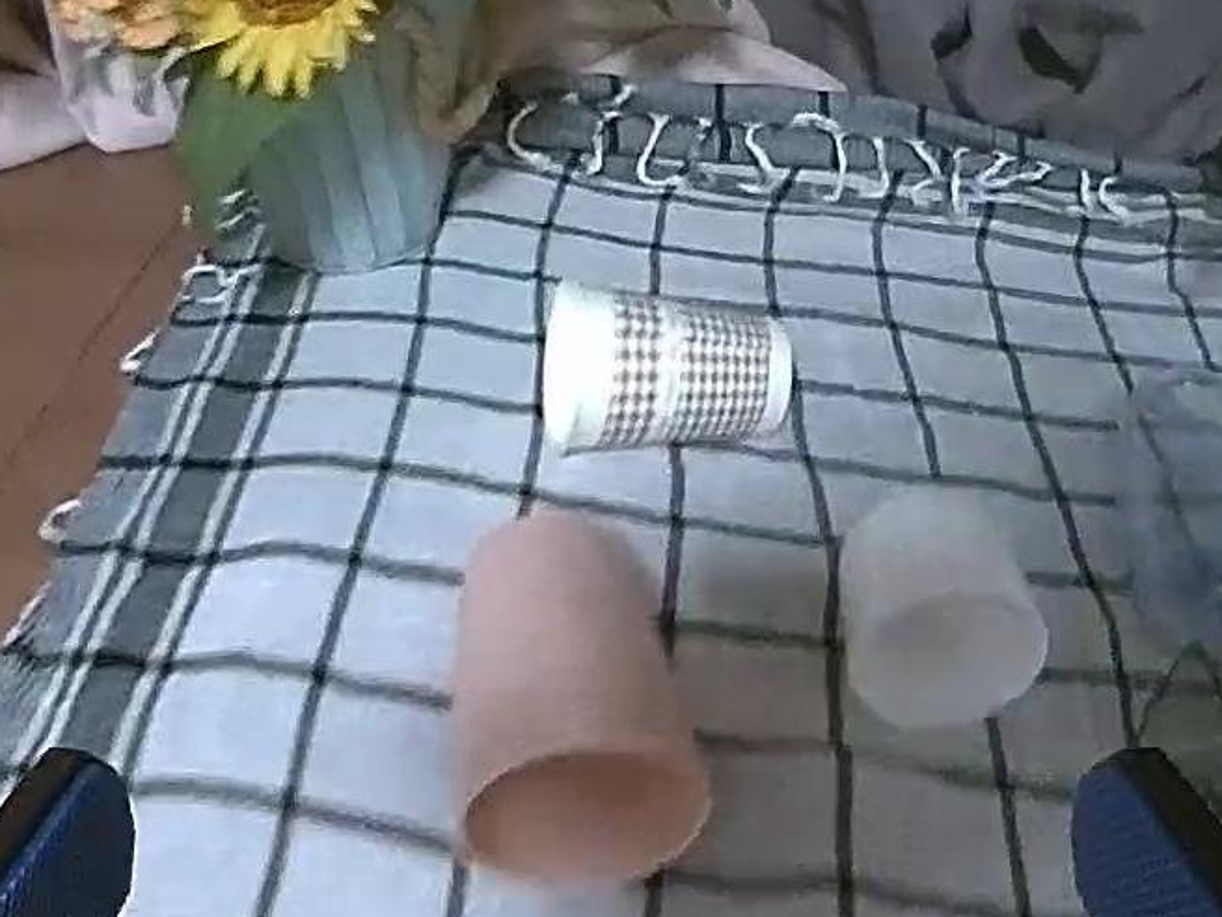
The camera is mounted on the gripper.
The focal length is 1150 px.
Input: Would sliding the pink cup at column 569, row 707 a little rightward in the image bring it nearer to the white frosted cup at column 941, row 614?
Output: yes
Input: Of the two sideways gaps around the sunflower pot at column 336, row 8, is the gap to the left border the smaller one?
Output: yes
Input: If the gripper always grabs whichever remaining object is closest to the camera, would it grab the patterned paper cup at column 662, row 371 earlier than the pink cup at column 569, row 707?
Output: no
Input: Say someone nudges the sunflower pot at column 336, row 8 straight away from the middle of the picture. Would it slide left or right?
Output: left
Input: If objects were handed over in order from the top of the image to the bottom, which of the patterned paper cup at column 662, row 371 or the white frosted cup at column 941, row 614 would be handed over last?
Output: the white frosted cup
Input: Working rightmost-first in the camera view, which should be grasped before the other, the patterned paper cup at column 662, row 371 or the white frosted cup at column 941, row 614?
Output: the white frosted cup
